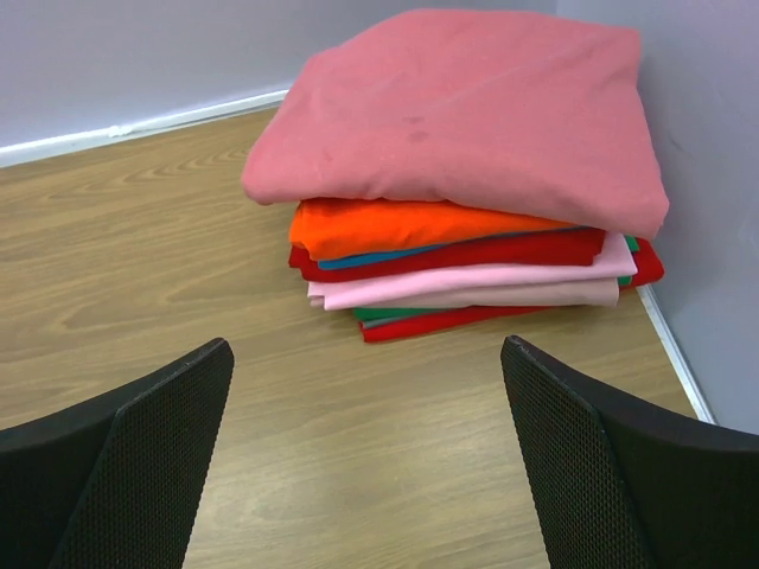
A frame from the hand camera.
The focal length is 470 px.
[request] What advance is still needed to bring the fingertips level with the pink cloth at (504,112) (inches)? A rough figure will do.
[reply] around 8 inches
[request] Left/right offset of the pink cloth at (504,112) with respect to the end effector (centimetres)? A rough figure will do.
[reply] 9 centimetres to the right
